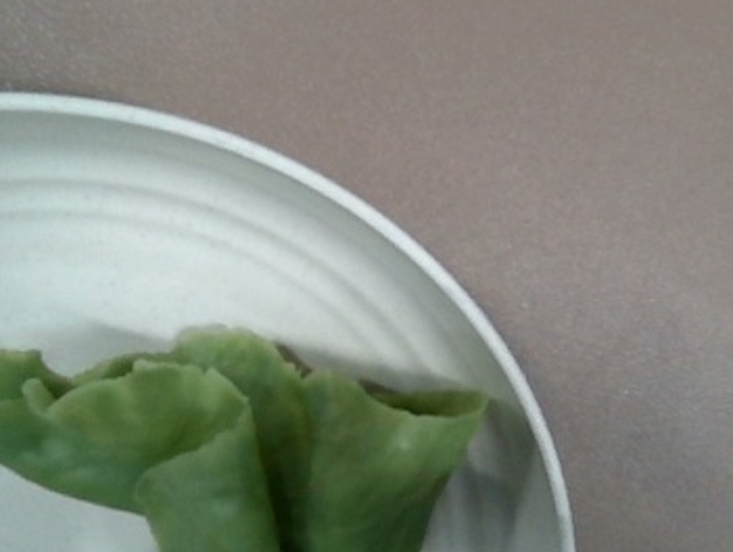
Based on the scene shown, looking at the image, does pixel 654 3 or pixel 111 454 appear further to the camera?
pixel 654 3

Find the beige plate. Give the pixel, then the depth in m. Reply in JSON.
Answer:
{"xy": [17, 195], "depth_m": 0.153}

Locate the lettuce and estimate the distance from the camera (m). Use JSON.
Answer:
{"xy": [257, 530], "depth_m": 0.145}

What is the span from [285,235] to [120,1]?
0.177 feet

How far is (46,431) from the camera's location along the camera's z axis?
5.85 inches

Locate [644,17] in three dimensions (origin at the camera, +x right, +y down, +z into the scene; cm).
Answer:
(6.2, -5.7, 17.7)

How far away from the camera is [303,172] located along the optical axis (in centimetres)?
14.2

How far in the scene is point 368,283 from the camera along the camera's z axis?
0.528ft

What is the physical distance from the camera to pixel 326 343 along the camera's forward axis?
168mm

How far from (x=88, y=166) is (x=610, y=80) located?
11.0 cm

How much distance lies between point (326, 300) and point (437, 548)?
61 mm

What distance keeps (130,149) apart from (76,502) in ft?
0.236

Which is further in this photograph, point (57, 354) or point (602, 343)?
point (602, 343)

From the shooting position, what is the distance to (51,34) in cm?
15.9

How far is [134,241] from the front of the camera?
0.160 meters

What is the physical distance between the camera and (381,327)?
0.542 feet

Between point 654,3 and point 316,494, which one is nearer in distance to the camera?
point 316,494

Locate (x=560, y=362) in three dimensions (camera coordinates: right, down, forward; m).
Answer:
(0.045, 0.020, 0.182)

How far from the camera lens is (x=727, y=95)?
182 mm
